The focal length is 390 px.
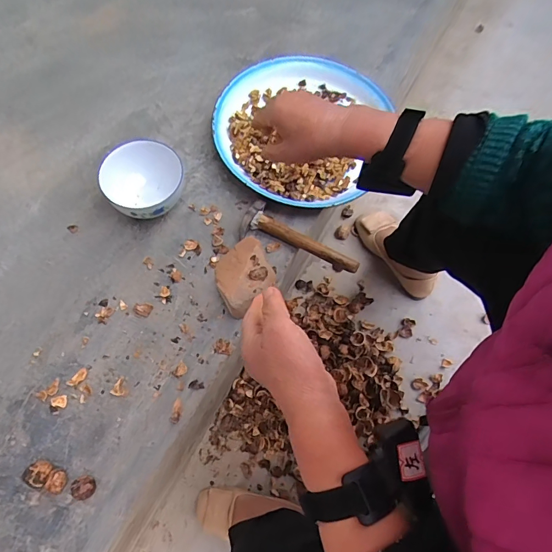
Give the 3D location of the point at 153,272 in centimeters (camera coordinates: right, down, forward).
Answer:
(-21.3, -0.4, 68.2)

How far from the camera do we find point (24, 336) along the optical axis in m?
0.63

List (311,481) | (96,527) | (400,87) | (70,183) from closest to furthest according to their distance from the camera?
(311,481)
(96,527)
(70,183)
(400,87)

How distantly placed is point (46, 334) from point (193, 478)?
37.0 centimetres

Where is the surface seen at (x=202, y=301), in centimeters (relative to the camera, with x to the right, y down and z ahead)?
(-12.6, 4.7, 66.3)

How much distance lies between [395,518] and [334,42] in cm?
104.8

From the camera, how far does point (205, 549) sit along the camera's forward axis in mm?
663

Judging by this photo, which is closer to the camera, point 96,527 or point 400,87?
point 96,527

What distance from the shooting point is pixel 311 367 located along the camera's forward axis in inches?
11.78

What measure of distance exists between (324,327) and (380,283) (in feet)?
0.60

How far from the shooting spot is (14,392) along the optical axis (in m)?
0.58

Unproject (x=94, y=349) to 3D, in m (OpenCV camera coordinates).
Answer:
(-0.294, 0.120, 0.618)

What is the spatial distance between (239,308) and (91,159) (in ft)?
1.43

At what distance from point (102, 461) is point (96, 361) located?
154mm

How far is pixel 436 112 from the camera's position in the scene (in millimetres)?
1320

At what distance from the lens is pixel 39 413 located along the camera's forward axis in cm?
57.0

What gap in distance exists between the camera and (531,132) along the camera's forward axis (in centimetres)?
39.2

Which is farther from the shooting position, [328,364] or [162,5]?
[162,5]

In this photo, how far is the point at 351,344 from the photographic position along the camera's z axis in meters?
0.83

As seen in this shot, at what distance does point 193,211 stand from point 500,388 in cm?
60.5

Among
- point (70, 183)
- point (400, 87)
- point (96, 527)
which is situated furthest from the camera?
point (400, 87)

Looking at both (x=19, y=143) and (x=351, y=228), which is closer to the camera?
(x=19, y=143)

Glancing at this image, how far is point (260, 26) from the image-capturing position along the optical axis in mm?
945
